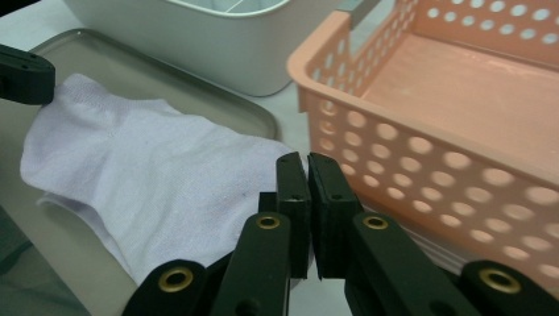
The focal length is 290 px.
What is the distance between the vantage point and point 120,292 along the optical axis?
164mm

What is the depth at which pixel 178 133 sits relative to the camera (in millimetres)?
163

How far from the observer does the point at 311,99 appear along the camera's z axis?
0.143m

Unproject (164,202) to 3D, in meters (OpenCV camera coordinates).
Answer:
(-0.052, 0.020, 0.130)

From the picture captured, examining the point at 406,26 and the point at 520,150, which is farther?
the point at 406,26

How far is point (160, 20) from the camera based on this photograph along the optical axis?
0.228m

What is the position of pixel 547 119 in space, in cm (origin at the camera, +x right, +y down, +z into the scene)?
(19.5, -2.9, 20.6)

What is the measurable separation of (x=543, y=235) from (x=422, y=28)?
0.725 feet

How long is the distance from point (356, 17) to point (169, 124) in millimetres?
128

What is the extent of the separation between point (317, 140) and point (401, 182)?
52 mm

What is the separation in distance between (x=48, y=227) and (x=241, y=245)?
0.200 m

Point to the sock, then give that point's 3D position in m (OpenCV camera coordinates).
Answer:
[152,178], at (-0.065, 0.010, 0.148)

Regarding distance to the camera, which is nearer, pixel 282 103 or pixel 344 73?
pixel 344 73

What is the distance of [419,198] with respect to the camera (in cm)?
15.0

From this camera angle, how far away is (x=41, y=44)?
322 mm

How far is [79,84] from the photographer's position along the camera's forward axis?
16.2 cm

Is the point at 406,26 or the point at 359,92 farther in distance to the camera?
the point at 406,26

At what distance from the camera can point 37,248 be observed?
0.184 metres
